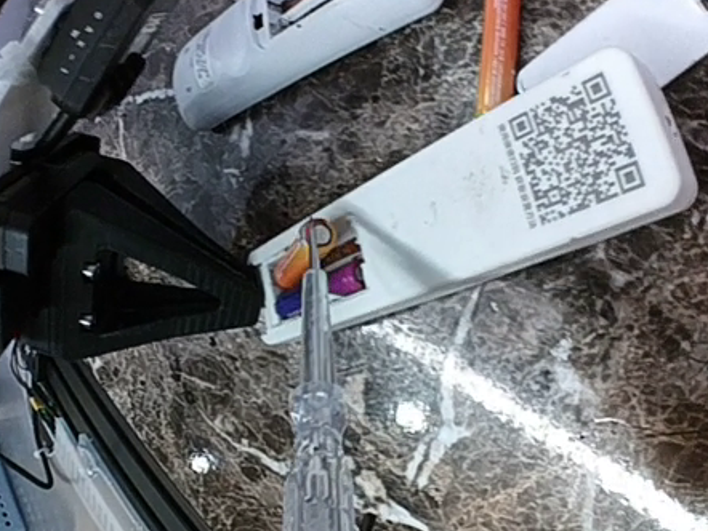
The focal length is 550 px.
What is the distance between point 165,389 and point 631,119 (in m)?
0.258

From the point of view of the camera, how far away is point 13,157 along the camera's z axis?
6.46 inches

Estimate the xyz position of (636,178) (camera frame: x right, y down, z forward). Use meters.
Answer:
(0.060, -0.019, 0.105)

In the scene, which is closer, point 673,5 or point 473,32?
point 673,5

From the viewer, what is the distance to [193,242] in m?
0.187

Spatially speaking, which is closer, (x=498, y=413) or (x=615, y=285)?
(x=615, y=285)

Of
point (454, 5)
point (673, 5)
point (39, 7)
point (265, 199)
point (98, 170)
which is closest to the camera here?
point (673, 5)

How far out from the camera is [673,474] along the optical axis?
0.119m

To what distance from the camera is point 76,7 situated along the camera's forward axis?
0.440 feet

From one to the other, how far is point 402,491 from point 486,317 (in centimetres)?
6.9

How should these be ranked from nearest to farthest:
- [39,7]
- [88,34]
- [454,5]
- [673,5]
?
[673,5] → [88,34] → [454,5] → [39,7]

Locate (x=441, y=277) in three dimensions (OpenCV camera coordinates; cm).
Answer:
(2.3, 0.3, 14.2)

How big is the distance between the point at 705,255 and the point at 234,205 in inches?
7.25

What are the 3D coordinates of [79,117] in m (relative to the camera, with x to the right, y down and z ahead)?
(-0.086, -0.048, 0.154)

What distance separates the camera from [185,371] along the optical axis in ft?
0.874

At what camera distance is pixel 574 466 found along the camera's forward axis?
5.41 inches

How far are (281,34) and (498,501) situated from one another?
172mm

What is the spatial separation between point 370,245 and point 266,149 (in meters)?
0.086

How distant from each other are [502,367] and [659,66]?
9.3 centimetres

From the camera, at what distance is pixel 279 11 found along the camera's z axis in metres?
0.190

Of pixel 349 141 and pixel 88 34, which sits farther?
pixel 349 141

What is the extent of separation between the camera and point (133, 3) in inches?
5.34

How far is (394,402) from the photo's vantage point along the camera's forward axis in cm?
17.9
